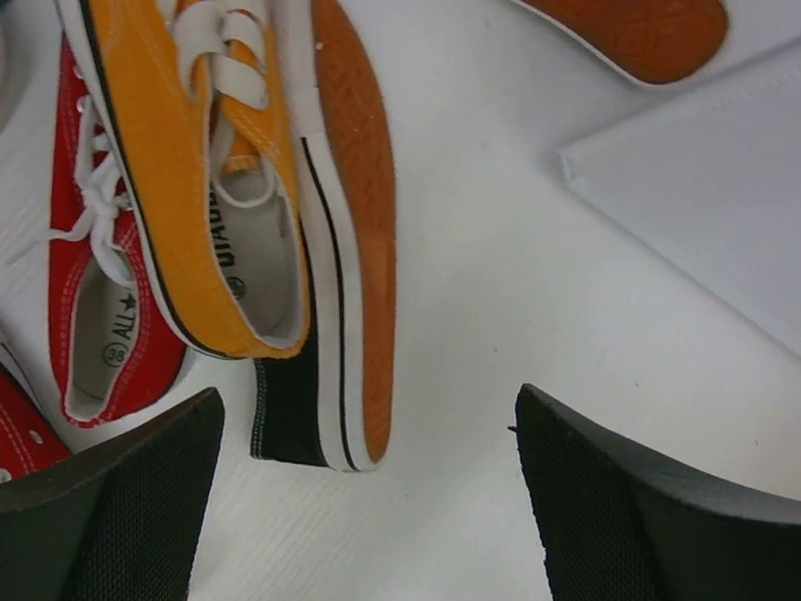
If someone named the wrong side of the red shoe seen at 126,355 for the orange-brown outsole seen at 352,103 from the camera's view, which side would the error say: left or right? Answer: left
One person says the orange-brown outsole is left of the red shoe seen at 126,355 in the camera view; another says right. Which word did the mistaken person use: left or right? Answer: left
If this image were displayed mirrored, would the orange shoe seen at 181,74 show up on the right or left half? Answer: right
